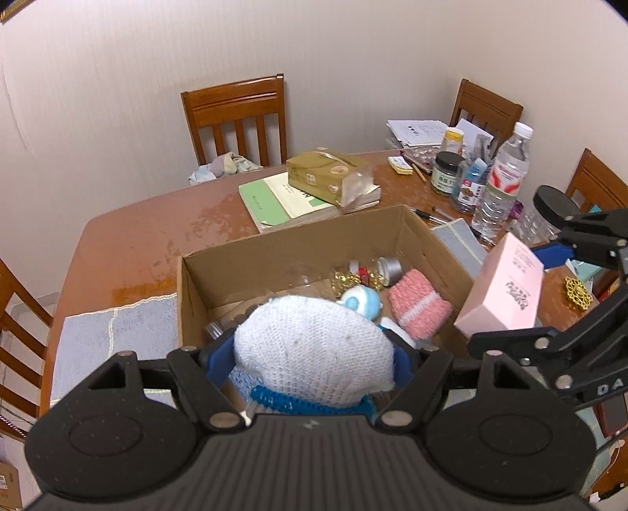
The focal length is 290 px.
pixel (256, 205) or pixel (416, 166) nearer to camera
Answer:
Pixel (256, 205).
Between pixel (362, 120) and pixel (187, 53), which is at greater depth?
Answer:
Pixel (362, 120).
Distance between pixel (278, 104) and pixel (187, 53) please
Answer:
416 mm.
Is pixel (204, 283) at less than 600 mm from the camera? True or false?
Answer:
True.
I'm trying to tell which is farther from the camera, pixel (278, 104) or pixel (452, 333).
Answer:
Pixel (278, 104).
